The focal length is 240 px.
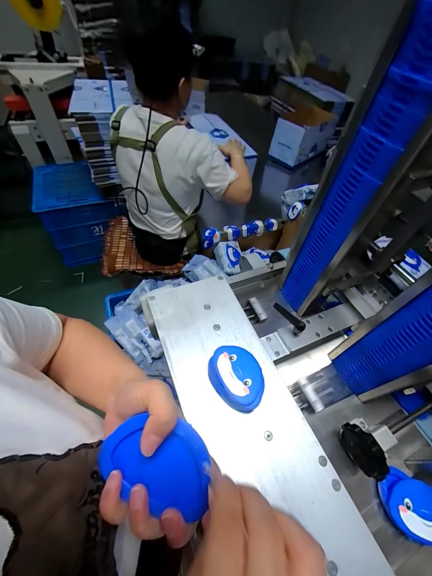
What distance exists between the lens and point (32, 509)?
159mm

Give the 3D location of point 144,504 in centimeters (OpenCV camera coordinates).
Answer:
(-5.4, 16.4, 17.8)

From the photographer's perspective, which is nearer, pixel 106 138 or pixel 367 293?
pixel 367 293

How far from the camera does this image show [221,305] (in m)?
0.492

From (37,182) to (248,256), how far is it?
1.620 metres

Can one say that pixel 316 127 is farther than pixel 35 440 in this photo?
Yes

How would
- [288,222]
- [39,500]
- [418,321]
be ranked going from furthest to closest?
[288,222], [418,321], [39,500]

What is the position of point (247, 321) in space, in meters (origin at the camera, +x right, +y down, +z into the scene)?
(0.064, 0.067, 0.474)

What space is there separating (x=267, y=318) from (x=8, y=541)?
468 millimetres

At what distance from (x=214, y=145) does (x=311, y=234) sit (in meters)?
0.514

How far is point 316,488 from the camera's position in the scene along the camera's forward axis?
0.331 metres

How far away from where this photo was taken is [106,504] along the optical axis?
0.179 metres

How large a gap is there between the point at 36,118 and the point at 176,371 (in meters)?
1.841

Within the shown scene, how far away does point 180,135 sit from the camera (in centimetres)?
72.1

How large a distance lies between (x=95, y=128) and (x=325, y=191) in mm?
1170

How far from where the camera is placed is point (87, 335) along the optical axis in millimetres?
327

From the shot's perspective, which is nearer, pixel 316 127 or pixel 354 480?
pixel 354 480

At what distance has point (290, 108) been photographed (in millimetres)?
1302

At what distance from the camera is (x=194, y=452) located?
188 mm

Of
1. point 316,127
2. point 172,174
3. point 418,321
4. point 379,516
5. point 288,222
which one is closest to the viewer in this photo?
point 418,321

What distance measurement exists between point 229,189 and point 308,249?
1.563 feet

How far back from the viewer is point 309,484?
0.333 meters

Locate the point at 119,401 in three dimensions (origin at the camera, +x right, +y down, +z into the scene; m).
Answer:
(-0.090, 0.106, 0.220)
